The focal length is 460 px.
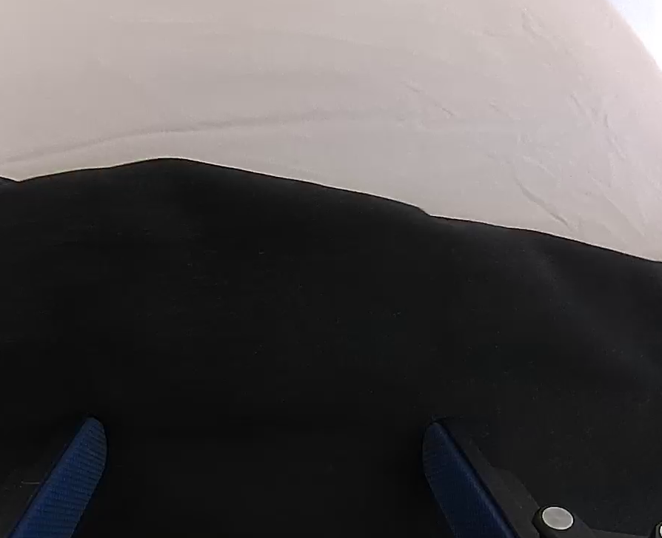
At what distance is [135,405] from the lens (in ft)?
0.41

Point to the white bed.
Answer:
(202, 7)

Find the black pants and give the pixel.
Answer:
[277,304]

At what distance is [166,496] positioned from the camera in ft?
0.38

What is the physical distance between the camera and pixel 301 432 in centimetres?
13.2

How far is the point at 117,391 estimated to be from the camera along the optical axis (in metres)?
0.12

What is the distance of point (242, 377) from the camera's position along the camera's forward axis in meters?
0.14
